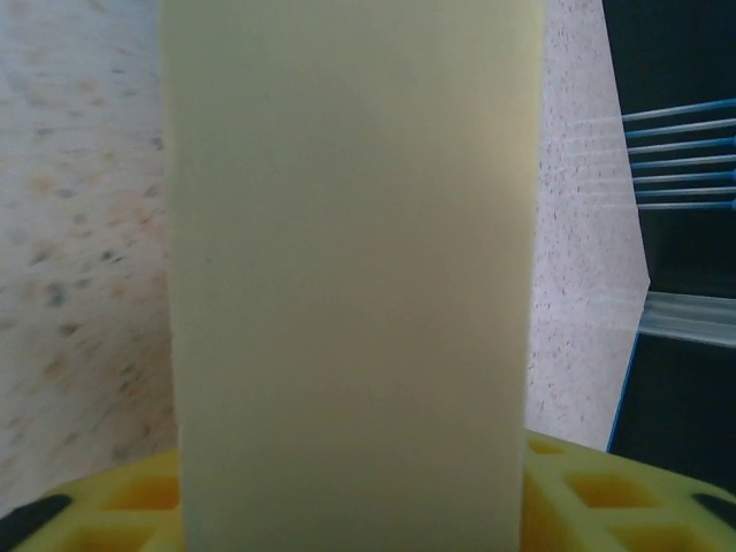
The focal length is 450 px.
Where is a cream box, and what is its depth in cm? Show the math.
Location: (351, 276)
Endpoints: (170, 276), (530, 276)
Span in the image = 530 − 170 = 360 px
Physical span ≈ 4.1 cm
Distance = focal length × physical span / span in the image = 450 × 4.1 / 360 = 5.1 cm
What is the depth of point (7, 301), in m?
0.086
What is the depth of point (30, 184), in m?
0.087
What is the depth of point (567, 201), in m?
0.308
